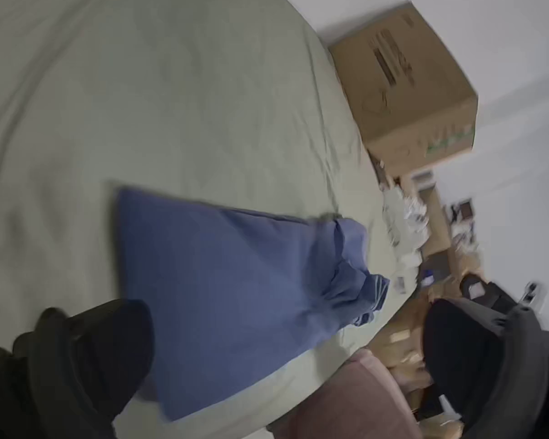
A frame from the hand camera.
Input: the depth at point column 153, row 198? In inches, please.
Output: ~7.6 inches
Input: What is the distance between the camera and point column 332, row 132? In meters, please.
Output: ~0.628 meters
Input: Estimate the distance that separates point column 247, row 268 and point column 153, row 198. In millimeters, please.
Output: ~114 millimeters
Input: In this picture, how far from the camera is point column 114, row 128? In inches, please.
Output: ~6.9 inches
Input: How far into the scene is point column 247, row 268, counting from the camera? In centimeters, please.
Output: ~25.8 centimeters
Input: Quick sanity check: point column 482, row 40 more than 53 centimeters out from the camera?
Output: yep
